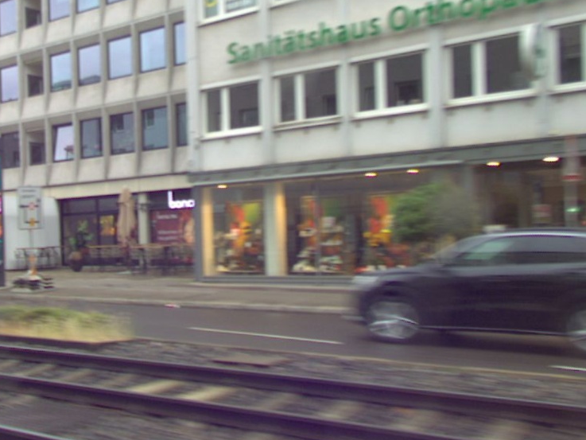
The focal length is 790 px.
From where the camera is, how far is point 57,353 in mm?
10224

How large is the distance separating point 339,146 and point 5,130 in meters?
22.8

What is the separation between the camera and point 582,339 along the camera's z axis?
1041 centimetres

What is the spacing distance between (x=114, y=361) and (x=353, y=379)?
3076mm

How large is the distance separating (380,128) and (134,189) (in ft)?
51.9

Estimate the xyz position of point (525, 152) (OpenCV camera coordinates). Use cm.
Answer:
(498, -144, 1924)

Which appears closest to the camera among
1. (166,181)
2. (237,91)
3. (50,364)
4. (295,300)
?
(50,364)

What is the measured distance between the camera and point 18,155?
37468mm

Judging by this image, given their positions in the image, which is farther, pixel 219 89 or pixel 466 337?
pixel 219 89

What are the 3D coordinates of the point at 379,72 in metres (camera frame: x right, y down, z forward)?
(2.07, -3.61, 21.15)

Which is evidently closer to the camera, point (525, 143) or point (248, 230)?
point (525, 143)

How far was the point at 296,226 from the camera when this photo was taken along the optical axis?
1065 inches

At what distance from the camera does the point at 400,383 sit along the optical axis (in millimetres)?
8288

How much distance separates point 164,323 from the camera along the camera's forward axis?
593 inches

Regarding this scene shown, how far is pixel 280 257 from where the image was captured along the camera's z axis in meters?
22.6

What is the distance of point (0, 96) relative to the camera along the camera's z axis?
38727mm

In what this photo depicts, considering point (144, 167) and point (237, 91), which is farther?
point (144, 167)

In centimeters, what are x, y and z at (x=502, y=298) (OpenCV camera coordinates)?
(257, 98, 1089)

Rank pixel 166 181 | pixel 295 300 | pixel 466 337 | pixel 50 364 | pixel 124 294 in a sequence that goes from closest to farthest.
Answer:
pixel 50 364, pixel 466 337, pixel 295 300, pixel 124 294, pixel 166 181

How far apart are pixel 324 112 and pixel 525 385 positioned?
18.5 metres

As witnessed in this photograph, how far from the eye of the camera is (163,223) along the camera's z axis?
33943 mm

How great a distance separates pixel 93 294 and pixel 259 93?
9051mm

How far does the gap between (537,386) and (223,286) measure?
15.6m
